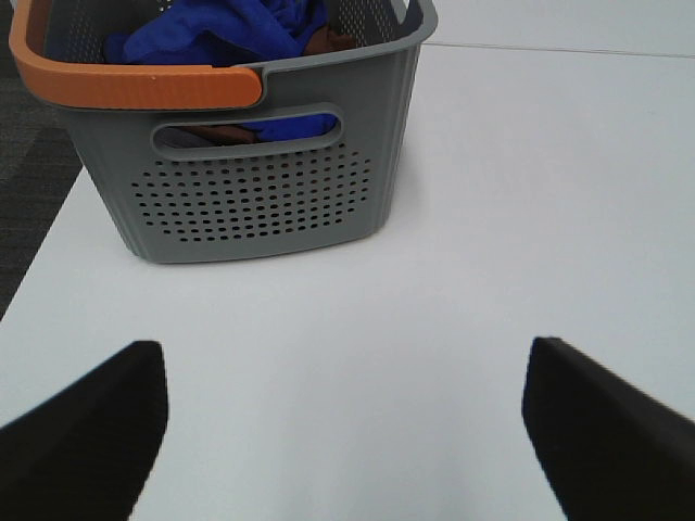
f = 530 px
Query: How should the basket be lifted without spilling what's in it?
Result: Hold it firmly by its handles or rim and keep it level as you lift.
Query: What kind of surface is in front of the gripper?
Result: It is a smooth, plain white surface, like a tabletop.
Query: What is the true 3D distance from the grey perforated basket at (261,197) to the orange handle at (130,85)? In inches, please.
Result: About 4.9 in.
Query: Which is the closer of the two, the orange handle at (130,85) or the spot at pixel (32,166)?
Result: The orange handle at (130,85).
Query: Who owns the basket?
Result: The photo can't tell.
